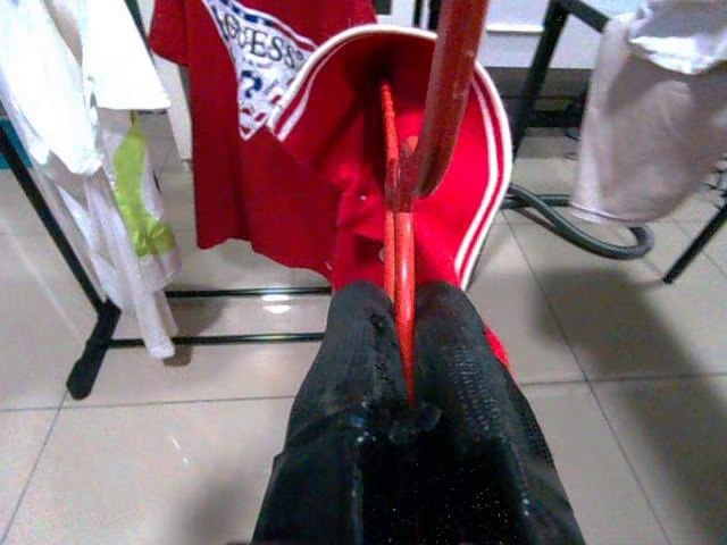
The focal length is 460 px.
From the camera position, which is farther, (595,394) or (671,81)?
(595,394)

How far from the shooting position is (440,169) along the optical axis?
2.74 inches

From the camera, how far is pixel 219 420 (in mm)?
879

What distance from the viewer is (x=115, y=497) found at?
2.571ft

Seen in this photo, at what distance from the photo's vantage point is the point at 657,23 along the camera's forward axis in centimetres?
42.4

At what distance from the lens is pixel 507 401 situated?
0.06m

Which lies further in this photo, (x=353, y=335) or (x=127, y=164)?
(x=127, y=164)

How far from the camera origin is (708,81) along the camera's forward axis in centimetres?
40.4

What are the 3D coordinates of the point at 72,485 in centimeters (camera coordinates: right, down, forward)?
(-50.5, 37.9, 79.9)

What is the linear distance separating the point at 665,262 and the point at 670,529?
2.240 ft

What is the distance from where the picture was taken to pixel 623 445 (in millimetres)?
873

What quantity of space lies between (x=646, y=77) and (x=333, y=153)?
16.95 inches

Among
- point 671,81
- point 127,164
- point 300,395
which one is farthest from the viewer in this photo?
point 127,164

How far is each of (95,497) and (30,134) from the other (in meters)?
0.59

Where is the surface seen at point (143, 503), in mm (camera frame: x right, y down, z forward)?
(-372, 400, 778)

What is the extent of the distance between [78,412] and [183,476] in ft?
0.86

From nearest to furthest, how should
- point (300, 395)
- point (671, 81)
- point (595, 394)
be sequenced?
point (300, 395) < point (671, 81) < point (595, 394)

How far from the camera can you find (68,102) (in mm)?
579

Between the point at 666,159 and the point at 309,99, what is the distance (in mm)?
445

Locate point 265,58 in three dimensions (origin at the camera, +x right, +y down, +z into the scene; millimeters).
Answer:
(-147, -311, 687)

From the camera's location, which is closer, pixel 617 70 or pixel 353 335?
pixel 353 335

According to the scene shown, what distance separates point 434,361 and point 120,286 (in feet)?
2.77

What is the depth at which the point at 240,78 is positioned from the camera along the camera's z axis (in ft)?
2.30
